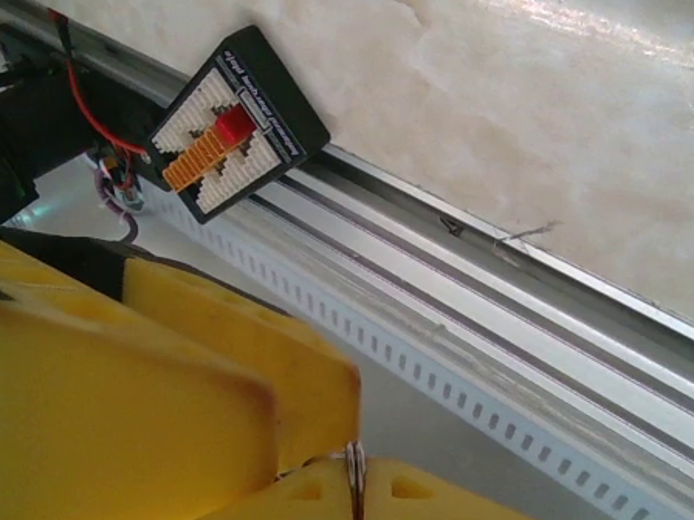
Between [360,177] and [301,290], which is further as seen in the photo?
[301,290]

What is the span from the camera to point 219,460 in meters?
0.078

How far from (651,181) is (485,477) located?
0.258m

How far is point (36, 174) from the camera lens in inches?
16.92

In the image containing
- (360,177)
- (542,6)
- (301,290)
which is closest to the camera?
(542,6)

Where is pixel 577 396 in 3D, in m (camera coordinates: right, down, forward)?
(0.113, 0.067, 0.297)

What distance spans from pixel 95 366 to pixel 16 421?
0.033 ft

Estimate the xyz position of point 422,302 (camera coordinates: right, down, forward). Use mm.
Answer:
(41, 23, 337)

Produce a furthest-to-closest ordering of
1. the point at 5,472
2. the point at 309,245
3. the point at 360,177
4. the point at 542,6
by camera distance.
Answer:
the point at 309,245, the point at 360,177, the point at 542,6, the point at 5,472

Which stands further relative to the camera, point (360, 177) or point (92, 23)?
point (92, 23)

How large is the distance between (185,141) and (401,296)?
0.159 meters

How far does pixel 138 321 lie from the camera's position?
0.272ft

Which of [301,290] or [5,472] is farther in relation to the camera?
[301,290]

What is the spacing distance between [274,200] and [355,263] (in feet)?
0.212

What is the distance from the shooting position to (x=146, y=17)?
0.345 meters

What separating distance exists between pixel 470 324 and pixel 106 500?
0.876 ft

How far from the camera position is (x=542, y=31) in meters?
0.201

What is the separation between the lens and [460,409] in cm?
37.2

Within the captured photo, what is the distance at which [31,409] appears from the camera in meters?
0.068

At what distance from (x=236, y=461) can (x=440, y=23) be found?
19.1cm

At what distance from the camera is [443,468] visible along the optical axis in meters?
0.427

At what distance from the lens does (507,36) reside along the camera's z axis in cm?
21.1

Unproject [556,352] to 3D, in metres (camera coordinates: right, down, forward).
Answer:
(0.099, 0.044, 0.288)
